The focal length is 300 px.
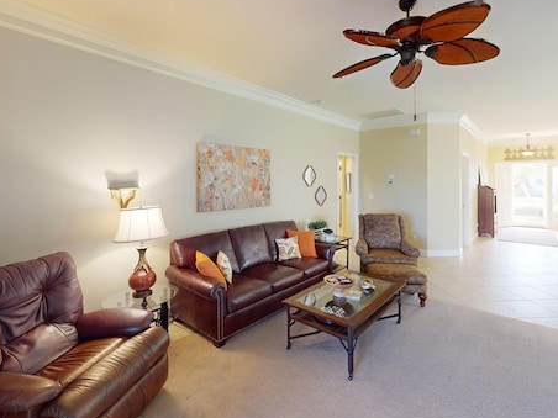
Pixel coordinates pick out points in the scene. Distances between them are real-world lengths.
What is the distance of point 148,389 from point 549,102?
6.58 metres

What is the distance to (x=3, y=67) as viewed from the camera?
227cm

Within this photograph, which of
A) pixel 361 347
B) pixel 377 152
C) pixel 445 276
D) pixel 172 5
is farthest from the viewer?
pixel 377 152

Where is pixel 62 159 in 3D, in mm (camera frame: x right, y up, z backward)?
(-1820, 417, -2565)

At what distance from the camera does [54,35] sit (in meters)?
2.48

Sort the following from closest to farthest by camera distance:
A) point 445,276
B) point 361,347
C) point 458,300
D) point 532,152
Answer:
point 361,347
point 458,300
point 445,276
point 532,152

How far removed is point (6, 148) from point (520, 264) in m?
6.99

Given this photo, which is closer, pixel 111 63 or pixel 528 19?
pixel 528 19

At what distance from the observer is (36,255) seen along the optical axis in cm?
249

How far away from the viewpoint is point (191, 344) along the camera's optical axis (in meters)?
2.77

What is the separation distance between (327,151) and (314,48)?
9.24 feet

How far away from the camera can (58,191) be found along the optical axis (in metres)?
2.56

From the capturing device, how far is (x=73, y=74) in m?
2.60

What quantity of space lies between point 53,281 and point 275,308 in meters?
1.96

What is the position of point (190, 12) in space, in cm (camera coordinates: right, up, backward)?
(-68, 153, -232)

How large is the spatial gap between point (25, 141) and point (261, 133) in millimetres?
2642

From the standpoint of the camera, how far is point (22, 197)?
94.3 inches

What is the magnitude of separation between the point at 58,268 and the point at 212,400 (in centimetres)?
141

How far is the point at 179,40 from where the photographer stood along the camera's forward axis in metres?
2.76

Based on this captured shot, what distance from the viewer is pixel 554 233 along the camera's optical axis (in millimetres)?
7943

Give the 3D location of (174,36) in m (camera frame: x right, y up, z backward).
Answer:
(-0.93, 1.55, -2.69)

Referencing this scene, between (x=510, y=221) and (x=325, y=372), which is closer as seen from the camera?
(x=325, y=372)

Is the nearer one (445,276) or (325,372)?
(325,372)
